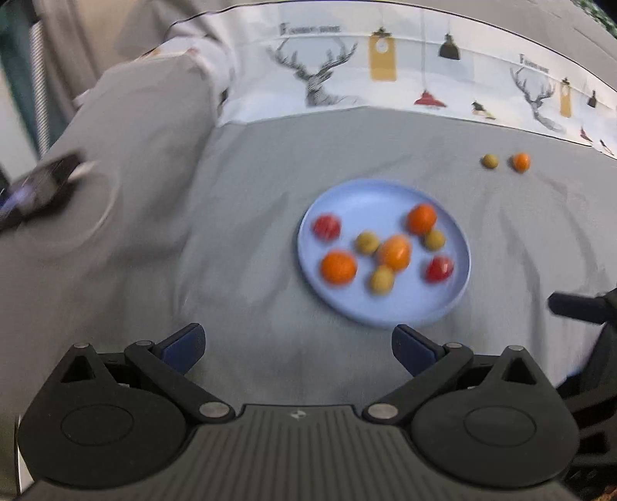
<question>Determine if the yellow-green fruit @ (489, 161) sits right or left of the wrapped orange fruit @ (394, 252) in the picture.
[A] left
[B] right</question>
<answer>[B]</answer>
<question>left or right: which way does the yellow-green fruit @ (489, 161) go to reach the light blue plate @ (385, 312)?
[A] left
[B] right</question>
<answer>[A]</answer>
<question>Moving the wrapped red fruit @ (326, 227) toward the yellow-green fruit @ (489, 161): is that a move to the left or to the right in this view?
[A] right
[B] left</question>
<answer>[A]</answer>
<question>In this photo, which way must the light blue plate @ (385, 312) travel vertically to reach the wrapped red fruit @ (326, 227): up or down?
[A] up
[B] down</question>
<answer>[A]</answer>
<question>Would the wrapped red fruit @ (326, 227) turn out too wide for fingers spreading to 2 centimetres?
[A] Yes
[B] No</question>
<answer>[A]</answer>
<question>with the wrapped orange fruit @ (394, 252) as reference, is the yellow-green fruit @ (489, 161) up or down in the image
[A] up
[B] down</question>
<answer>[A]</answer>
